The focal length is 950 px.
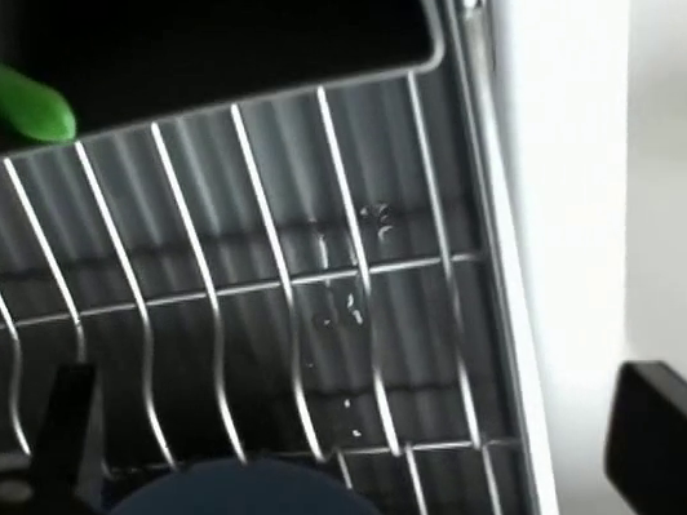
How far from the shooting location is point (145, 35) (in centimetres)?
25.0

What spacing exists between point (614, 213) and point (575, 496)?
5.81 inches

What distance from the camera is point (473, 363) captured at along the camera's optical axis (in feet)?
1.301

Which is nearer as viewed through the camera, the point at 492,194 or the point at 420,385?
the point at 492,194

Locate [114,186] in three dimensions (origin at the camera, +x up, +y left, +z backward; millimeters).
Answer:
(29, 91, -370)

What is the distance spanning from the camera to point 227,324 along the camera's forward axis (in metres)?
0.399

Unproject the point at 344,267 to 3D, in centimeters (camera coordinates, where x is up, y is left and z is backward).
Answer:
(-0.4, 0.1, -38.1)

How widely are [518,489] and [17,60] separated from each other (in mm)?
299

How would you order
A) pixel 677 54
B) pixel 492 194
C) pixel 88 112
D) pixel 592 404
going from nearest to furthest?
pixel 88 112, pixel 492 194, pixel 677 54, pixel 592 404

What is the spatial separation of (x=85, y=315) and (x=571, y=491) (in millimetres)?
243

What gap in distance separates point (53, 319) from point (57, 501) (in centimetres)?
30.6

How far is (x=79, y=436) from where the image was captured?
126 mm

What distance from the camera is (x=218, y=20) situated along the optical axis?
0.814 ft

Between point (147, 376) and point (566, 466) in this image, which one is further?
point (566, 466)

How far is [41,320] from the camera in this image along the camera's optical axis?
15.70 inches

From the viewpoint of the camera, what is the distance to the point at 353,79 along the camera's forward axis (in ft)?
0.692

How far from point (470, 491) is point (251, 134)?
19.3 cm

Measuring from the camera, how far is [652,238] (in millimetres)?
420

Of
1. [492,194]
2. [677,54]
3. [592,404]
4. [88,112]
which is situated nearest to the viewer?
[88,112]

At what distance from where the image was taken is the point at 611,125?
38.3 cm

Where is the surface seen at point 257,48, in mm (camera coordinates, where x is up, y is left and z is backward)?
(51, 21, -231)

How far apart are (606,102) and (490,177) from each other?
0.242 feet

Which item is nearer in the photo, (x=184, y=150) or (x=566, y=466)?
(x=184, y=150)
